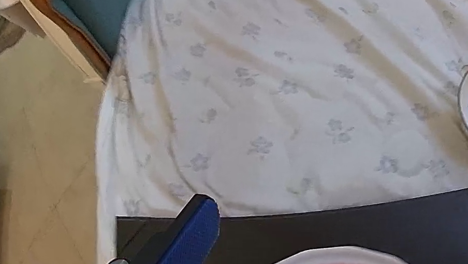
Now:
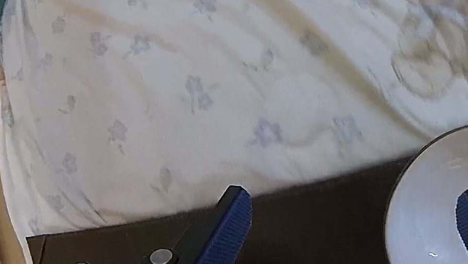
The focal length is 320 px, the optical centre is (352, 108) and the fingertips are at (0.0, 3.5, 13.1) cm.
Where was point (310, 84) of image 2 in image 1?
[417, 137]
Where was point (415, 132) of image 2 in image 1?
out of view
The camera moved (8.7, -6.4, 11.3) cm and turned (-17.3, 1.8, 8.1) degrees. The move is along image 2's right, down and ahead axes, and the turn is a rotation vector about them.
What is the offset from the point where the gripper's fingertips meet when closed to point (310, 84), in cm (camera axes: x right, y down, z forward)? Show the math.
In image 1: (417, 137)
Lens distortion: small
Corrected for the turn = (417, 137) rotated by (17.3, -1.8, -8.1) degrees = (404, 31)
Parallax in x = 404 − 310 = 94 px
Pixels from centre = 404 − 352 = 52 px
Depth = (focal length × move right − pixels from centre × move ahead) ÷ parallax = (320 × 8.7 − 52 × 11.3) ÷ 94 = (2784 − 587.6) ÷ 94 = 2196.4 ÷ 94 = 23.4 cm
Right of the camera = (x − centre x) × depth ÷ focal length = (310 − 352) × 23.4 ÷ 320 = -3.1 cm
Down from the camera = (y − centre y) × depth ÷ focal length = (84 − 108) × 23.4 ÷ 320 = -1.8 cm
From the fingertips = (right, down, depth) − fingertips = (-3.1, -1.8, 23.4) − (0.0, 3.5, 13.1) = (-3.1, -5.3, 10.3) cm
Would closing now pinch that exact spot? no
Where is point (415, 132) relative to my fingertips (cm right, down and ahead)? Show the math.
In image 1: out of view, so can't triangulate
Depth ≈ 22.0 cm
Right of the camera = (x − centre x) × depth ÷ focal length = (415 − 352) × 22.0 ÷ 320 = 4.3 cm
Down from the camera = (y − centre y) × depth ÷ focal length = (132 − 108) × 22.0 ÷ 320 = 1.6 cm
From the fingertips = (right, down, depth) − fingertips = (4.3, 1.6, 22.0) − (0.0, 3.5, 13.1) = (4.3, -1.9, 8.9) cm
Would closing now pinch that exact spot? no
